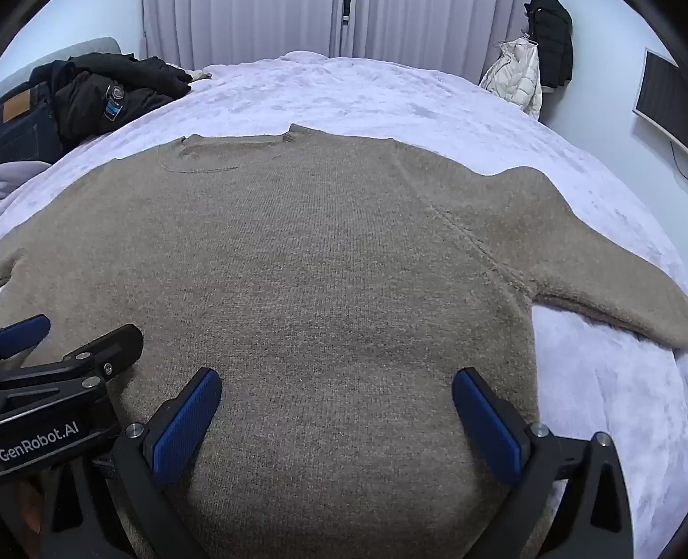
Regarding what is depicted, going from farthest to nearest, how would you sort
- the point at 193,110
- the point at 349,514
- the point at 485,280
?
the point at 193,110, the point at 485,280, the point at 349,514

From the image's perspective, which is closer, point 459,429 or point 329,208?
point 459,429

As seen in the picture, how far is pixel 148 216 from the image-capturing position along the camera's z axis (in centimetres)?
16.5

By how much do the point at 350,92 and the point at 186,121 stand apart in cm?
28.8

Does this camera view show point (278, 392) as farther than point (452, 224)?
No

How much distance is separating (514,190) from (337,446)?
21.5 centimetres

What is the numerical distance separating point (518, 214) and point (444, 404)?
15.1 centimetres

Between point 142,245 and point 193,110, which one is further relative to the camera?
point 193,110

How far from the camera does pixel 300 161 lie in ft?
0.698

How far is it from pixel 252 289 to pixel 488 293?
117mm

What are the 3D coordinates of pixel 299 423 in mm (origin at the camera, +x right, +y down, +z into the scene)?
(-16, 51, 87)

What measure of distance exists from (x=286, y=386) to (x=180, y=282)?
8.3 cm

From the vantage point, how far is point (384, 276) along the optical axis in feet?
0.431

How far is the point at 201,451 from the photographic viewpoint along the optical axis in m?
0.077

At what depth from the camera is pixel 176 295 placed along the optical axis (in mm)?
124

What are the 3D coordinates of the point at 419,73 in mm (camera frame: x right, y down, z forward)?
(235, -635, 647)

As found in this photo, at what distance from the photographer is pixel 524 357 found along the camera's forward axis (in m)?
0.100

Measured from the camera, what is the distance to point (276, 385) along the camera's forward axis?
97mm

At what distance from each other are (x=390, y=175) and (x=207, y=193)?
0.141 m

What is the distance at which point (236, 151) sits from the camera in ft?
0.769

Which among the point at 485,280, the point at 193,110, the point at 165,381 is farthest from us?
the point at 193,110

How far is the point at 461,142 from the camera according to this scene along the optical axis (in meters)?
0.280

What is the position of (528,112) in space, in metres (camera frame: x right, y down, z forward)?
(1.082, -0.991, 1.120)
